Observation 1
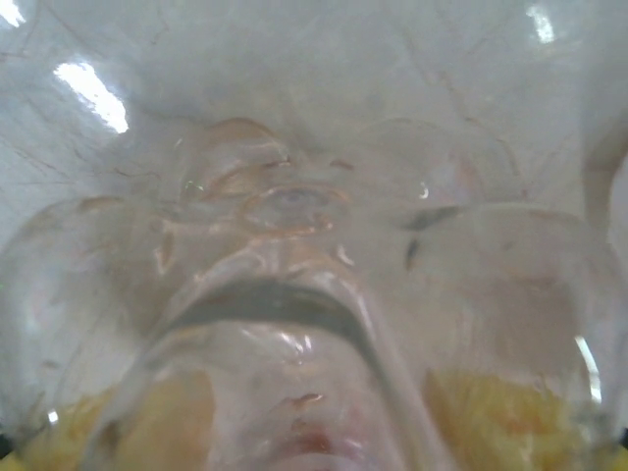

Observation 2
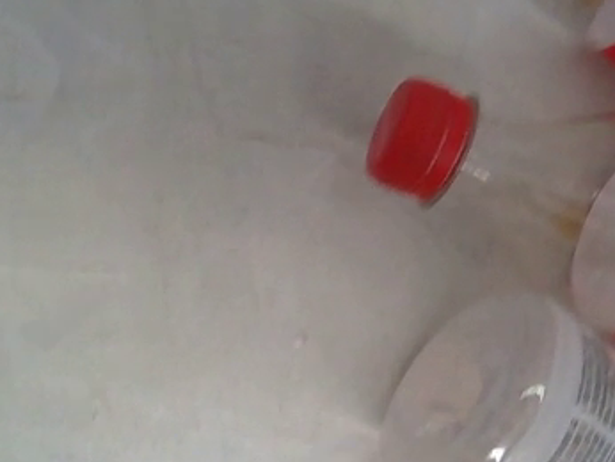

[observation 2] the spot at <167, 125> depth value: 21 centimeters
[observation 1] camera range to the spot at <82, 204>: 8 centimeters
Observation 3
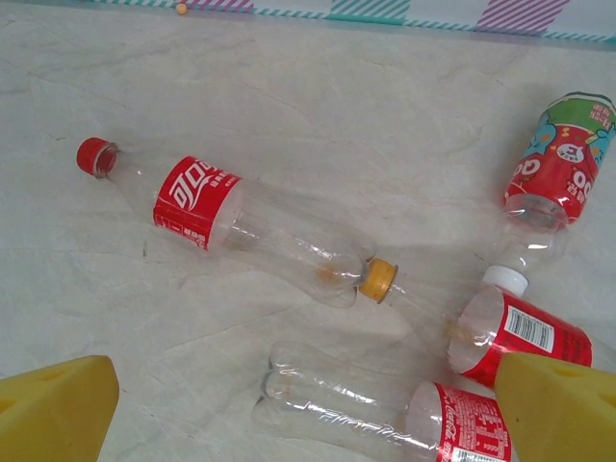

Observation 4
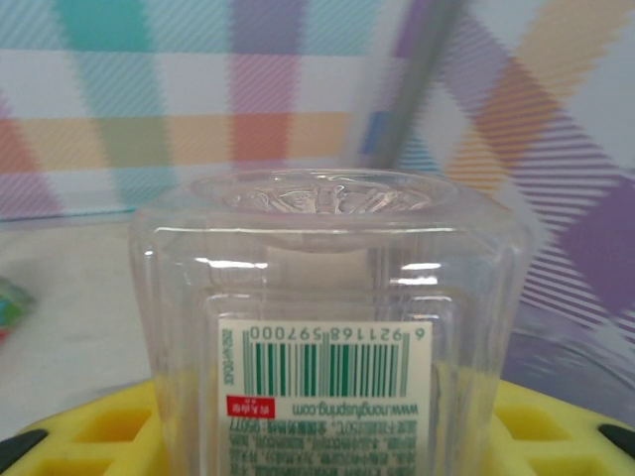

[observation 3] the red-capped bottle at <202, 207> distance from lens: 27 centimeters
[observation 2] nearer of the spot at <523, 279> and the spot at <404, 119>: the spot at <404, 119>
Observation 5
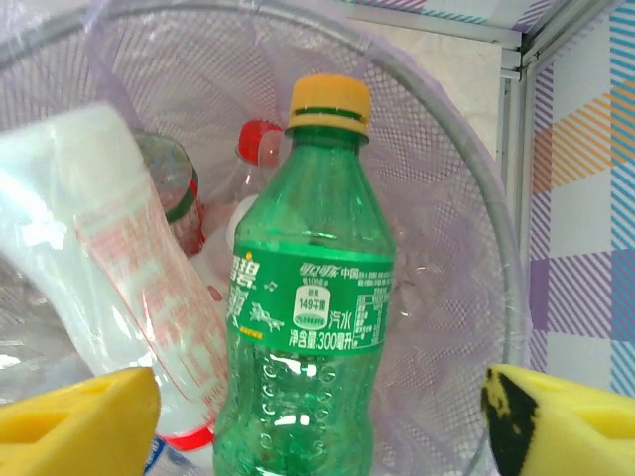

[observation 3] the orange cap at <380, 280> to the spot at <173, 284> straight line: 16 centimeters
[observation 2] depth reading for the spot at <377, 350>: 22 centimeters
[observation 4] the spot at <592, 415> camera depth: 7 centimeters
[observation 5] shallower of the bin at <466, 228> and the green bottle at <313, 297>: the green bottle
